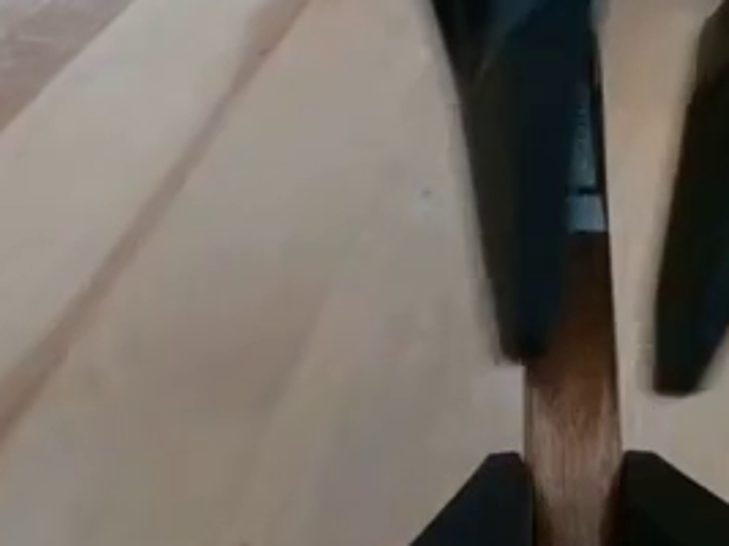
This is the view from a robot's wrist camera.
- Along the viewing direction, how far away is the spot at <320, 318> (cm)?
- About 22.8 centimeters.
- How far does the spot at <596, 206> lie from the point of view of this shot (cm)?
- Looks like 11.3 centimeters.
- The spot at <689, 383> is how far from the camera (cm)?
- The spot at <689, 383> sits about 11.0 centimeters away.
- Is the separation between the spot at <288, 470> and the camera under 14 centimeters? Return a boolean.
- False
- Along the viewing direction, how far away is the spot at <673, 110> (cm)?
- Around 34.4 centimeters.
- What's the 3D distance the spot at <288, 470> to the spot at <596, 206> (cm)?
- The distance is about 10.7 centimeters.
